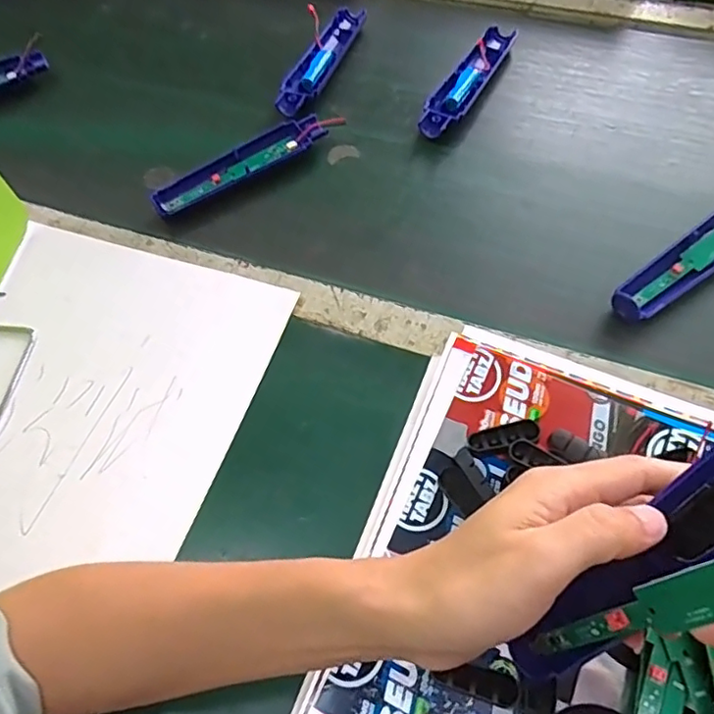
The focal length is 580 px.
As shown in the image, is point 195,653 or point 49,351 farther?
point 49,351

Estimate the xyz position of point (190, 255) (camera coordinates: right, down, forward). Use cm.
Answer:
(-14.0, -8.5, 49.2)

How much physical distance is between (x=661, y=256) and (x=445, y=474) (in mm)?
250

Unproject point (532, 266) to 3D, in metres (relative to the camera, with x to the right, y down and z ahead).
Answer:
(0.146, -0.075, 0.486)

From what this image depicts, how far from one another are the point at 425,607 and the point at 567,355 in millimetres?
255

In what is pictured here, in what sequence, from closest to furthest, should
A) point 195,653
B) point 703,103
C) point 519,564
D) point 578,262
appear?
point 519,564 < point 195,653 < point 578,262 < point 703,103

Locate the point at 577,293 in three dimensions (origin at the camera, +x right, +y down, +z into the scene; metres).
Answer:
(0.177, -0.051, 0.470)

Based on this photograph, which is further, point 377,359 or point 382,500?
point 377,359

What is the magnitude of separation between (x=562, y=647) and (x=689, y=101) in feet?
1.73

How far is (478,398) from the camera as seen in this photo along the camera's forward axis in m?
0.40

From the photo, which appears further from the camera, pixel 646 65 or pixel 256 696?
pixel 646 65

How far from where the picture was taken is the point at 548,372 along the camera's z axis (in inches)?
16.12

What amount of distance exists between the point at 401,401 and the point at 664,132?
37.0 centimetres

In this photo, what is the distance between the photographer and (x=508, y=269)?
1.591 ft

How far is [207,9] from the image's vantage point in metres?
0.70

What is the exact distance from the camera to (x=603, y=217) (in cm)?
50.3

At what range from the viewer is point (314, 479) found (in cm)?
40.1

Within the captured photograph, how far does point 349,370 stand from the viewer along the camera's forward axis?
0.44 metres

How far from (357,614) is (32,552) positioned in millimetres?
259

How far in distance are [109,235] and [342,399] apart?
0.27 metres

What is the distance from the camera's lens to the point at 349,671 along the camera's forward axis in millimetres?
333

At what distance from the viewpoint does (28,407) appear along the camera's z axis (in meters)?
0.43

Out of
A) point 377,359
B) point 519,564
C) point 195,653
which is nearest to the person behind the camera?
point 519,564
